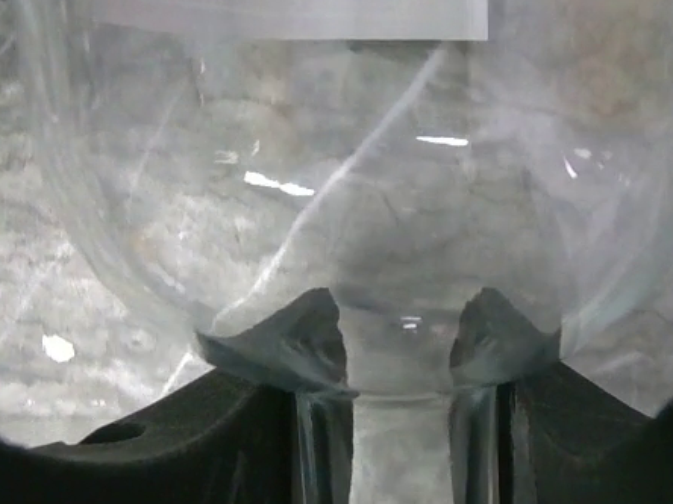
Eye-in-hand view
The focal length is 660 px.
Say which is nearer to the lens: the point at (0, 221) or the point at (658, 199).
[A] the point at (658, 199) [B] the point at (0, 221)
A
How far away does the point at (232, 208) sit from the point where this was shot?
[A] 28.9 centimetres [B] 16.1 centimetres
B
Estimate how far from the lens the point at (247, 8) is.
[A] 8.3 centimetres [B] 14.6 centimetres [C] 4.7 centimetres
B
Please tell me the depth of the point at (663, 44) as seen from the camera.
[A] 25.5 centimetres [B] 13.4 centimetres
B
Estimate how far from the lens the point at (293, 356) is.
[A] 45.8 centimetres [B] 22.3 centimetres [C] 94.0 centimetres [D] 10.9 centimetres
D
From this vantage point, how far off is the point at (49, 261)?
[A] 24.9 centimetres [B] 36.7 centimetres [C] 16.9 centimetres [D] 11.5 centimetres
C
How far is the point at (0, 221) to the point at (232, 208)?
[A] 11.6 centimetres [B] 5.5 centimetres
B
